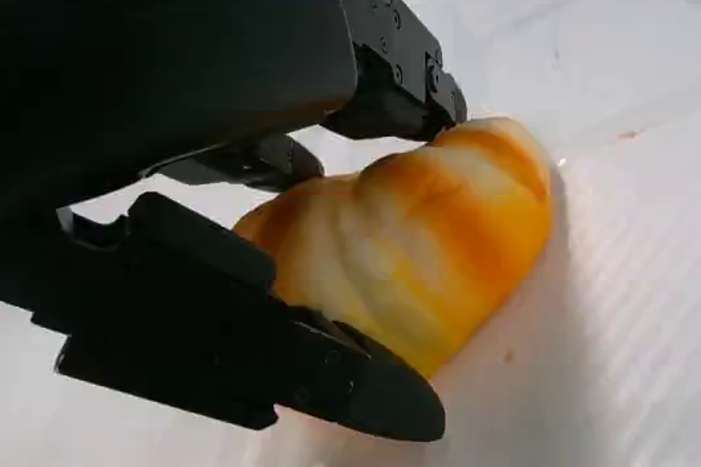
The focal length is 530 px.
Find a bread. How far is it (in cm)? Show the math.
Position in the image: (420, 238)
Endpoints: (372, 163), (479, 327)
Size in the image = sqrt((479 - 372)^2 + (327 - 163)^2) = 196 px
Actual size ≈ 4.9 cm
Depth = focal length * actual size / size in the image = 530 * 4.9 / 196 = 13.2 cm
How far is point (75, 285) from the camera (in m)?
0.077
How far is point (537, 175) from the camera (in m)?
0.139
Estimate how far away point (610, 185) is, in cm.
14.4
